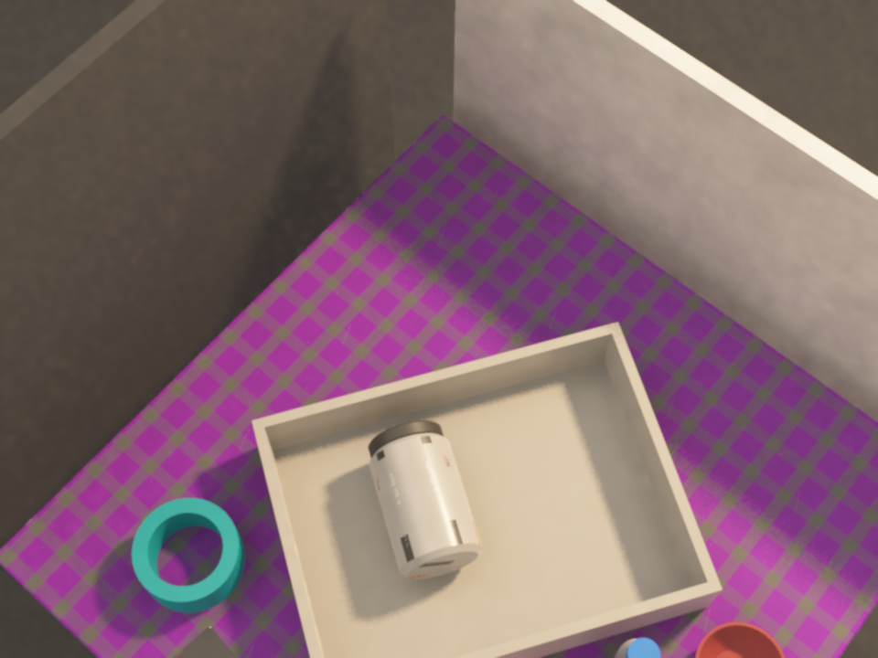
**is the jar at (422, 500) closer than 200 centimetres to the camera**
Yes.

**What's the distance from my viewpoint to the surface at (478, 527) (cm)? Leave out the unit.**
135

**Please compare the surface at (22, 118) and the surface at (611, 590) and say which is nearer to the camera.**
surface at (22, 118)

